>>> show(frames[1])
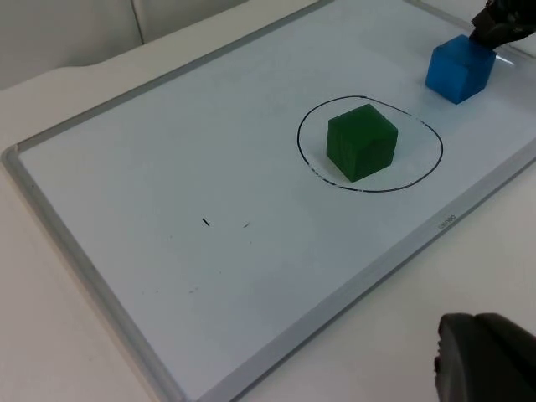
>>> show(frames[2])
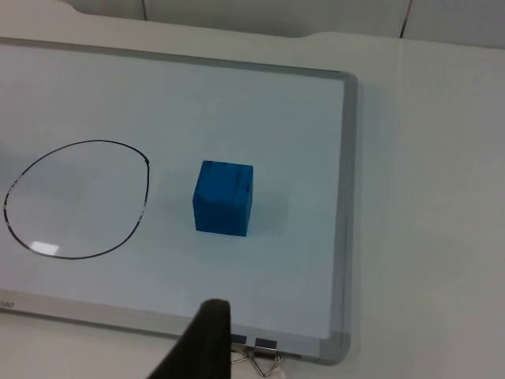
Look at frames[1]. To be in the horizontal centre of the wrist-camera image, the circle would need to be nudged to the left.
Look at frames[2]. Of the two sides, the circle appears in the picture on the left.
